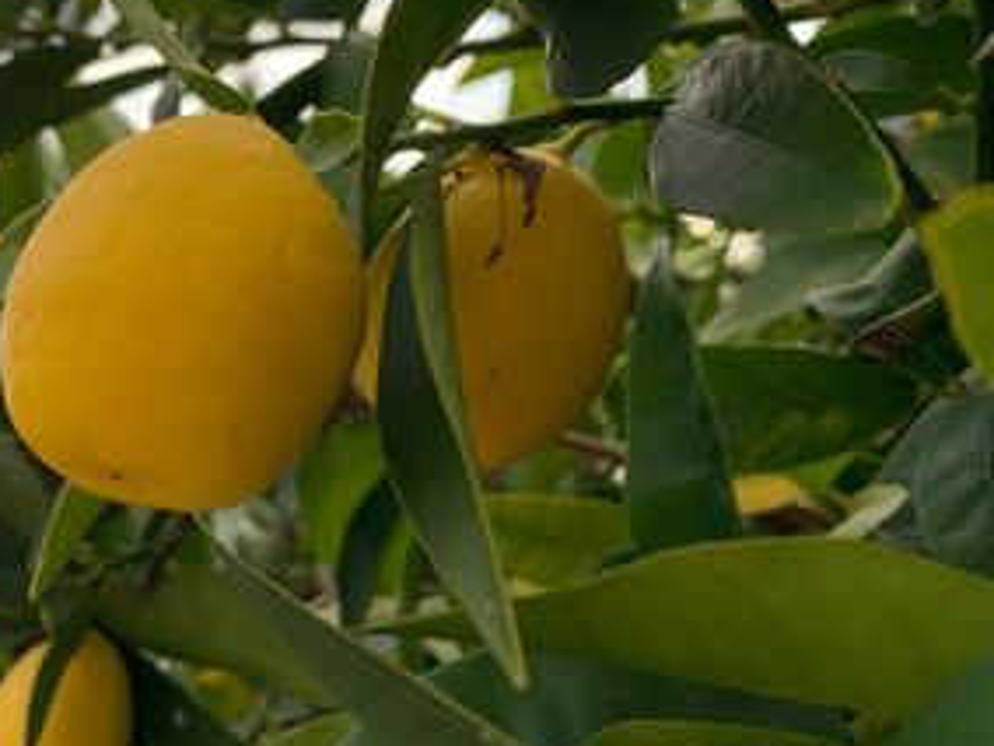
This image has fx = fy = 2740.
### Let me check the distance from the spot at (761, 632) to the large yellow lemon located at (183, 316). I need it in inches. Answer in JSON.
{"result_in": 4.4}

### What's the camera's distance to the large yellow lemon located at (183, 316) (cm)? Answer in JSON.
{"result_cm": 47.2}

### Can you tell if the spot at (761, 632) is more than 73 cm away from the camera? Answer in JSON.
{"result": false}

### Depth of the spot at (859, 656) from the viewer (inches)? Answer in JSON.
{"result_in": 18.2}

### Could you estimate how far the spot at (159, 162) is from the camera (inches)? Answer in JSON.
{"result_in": 19.2}

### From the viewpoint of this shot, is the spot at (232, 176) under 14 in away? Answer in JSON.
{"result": false}

